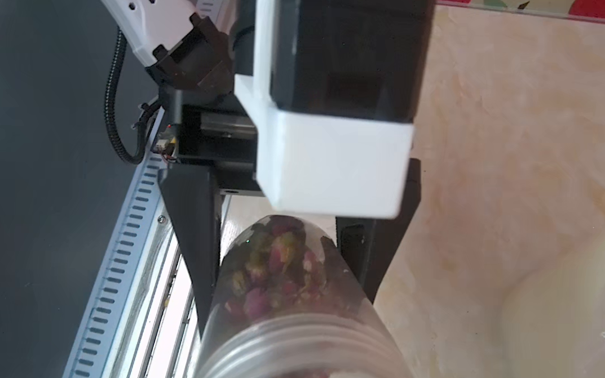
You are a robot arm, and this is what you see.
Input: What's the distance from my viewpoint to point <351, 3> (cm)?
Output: 7.5 cm.
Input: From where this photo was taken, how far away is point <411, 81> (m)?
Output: 0.078 m.
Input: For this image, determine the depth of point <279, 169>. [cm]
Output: 8.0 cm.
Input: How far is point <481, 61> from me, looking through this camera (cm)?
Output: 55.0 cm.
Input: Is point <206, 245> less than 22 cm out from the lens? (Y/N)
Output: Y.
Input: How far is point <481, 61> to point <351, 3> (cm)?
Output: 54.9 cm.
